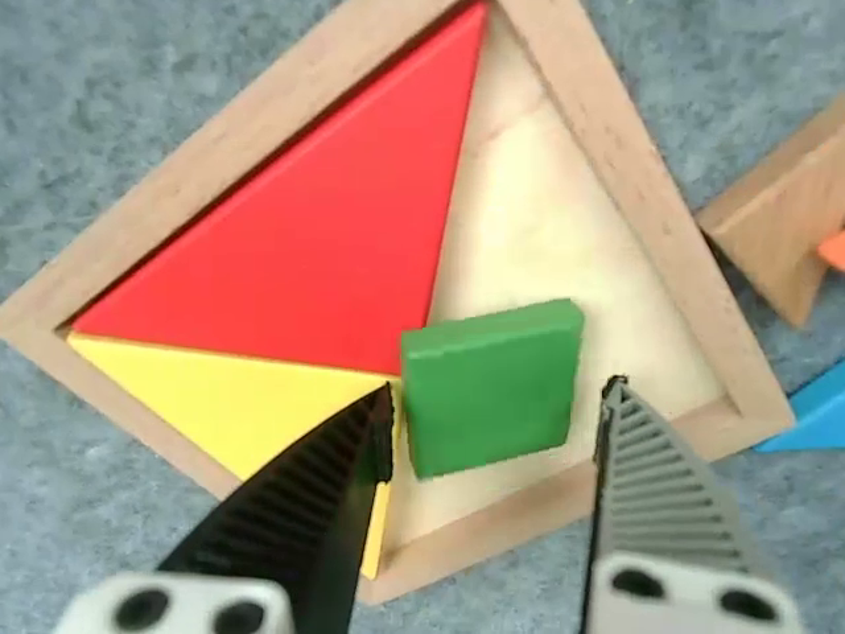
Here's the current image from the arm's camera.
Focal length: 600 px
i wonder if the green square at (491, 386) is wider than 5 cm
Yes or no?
No

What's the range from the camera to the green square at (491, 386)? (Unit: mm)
119 mm

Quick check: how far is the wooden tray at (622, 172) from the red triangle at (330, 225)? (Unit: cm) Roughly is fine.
5 cm

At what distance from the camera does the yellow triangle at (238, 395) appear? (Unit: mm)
128 mm

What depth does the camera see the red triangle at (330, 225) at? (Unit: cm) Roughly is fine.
10 cm

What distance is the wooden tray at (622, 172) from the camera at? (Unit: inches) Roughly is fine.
4 in

